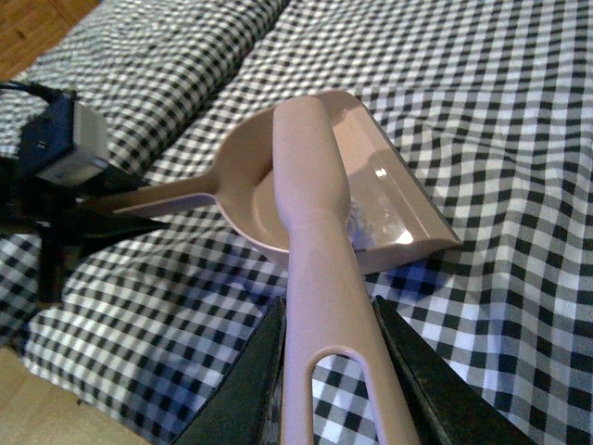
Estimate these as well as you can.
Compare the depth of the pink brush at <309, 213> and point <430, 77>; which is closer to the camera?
the pink brush at <309, 213>
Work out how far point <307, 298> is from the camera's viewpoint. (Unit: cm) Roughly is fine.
around 9 centimeters
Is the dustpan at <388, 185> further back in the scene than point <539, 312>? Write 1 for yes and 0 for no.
1
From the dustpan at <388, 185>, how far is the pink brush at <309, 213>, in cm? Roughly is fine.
around 23 centimeters
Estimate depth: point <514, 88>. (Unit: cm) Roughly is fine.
around 36 centimeters
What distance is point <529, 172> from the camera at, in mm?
around 283 millimeters
